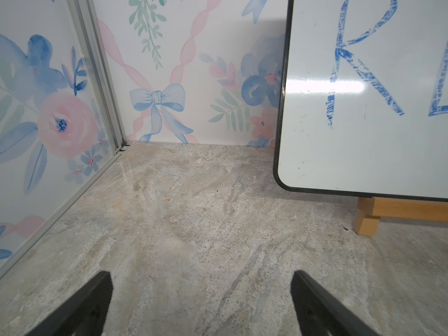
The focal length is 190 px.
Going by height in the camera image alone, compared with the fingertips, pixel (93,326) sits lower.
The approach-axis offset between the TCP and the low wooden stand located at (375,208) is 4 inches.
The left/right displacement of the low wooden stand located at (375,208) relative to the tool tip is 8 inches to the right.
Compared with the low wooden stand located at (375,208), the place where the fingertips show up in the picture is lower.
